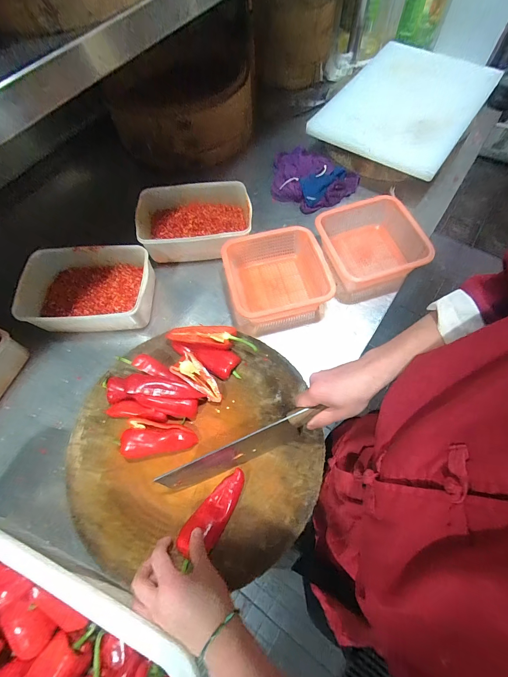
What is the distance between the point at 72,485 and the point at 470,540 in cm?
52.9

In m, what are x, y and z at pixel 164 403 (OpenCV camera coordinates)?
(-0.149, 0.110, 0.489)

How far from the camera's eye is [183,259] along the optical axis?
2.413 feet

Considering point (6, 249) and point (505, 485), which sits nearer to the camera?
point (505, 485)

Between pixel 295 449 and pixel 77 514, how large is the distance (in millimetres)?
356

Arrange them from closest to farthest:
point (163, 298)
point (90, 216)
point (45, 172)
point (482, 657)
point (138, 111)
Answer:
point (482, 657)
point (163, 298)
point (138, 111)
point (45, 172)
point (90, 216)

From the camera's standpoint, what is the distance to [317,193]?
79.0 cm

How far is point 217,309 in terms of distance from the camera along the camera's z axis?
66.5 centimetres

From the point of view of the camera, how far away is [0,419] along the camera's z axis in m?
0.59

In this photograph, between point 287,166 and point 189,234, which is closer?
point 189,234

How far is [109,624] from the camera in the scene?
0.31 metres

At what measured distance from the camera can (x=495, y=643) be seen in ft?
0.53

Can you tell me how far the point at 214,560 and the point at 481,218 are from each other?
8.172 feet

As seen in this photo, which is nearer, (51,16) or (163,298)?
(51,16)

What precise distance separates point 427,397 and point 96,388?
52.2 centimetres

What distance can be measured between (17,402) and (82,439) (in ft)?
0.75

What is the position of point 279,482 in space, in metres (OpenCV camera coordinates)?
(0.041, 0.230, 0.454)

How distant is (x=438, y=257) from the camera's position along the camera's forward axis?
172.5 cm

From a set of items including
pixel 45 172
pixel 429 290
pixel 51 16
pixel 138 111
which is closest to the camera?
pixel 51 16

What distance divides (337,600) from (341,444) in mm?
203

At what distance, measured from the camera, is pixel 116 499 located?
45.8 cm

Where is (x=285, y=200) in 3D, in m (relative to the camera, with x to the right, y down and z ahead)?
(0.089, -0.382, 0.815)

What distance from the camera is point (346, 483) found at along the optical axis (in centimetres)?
38.0
